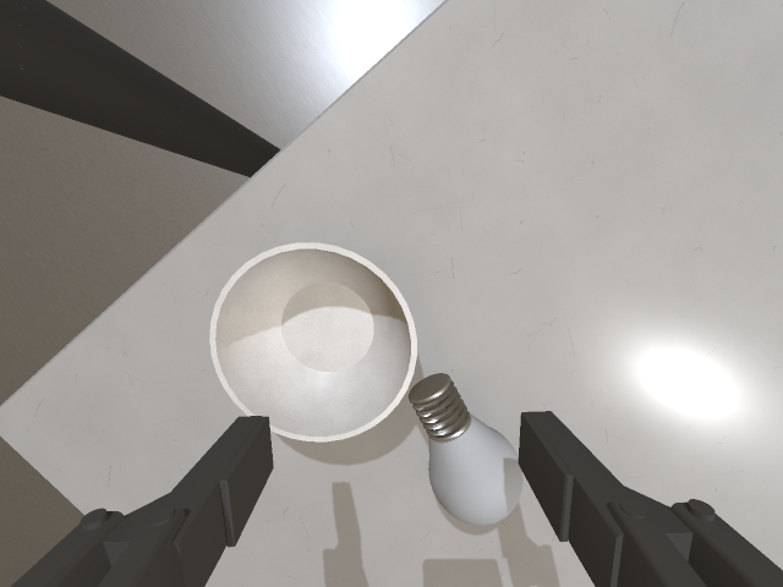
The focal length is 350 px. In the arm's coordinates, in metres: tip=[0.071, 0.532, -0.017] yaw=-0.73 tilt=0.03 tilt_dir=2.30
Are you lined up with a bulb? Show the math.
Bulb: at (465, 455)
Spot straight below the gripper: (398, 370)
Gap right in the picture: about 0.033 m
Gap up in the picture: about -0.037 m
Picture right, in the arm's axes = (cos(yaw), sin(yaw)) = (cos(-0.73), sin(-0.73)) = (0.745, -0.667)
Picture up, in the arm's axes = (-sin(yaw), cos(yaw)) = (0.667, 0.745)
Move = gap right * picture right + gap up * picture up = 0.033 * (0.745, -0.667) + (-0.037) * (0.667, 0.745) = (0.000, -0.050) m
Target = tip + move = (0.071, 0.532) + (0.000, -0.050) = (0.071, 0.482) m
Distance to move = sqrt(0.000^2 + (-0.050)^2) = 0.050 m
Lined up (within 0.02 m)? 0.050 >= 0.02, so no
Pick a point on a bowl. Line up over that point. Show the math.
Bowl: at (313, 341)
Spot straight below the gripper: (398, 370)
Gap right in the picture: about -0.050 m
Gap up in the picture: about 0.010 m
Picture right, in the arm's axes = (cos(yaw), sin(yaw)) = (cos(-0.73), sin(-0.73)) = (0.745, -0.667)
Picture up, in the arm's axes = (-sin(yaw), cos(yaw)) = (0.667, 0.745)
Move = gap right * picture right + gap up * picture up = -0.050 * (0.745, -0.667) + 0.010 * (0.667, 0.745) = (-0.031, 0.041) m
Target = tip + move = (0.071, 0.532) + (-0.031, 0.041) = (0.040, 0.573) m
Distance to move = sqrt((-0.031)^2 + 0.041^2) = 0.051 m
Lined up before the move (within 0.02 m)? 0.051 >= 0.02, so no
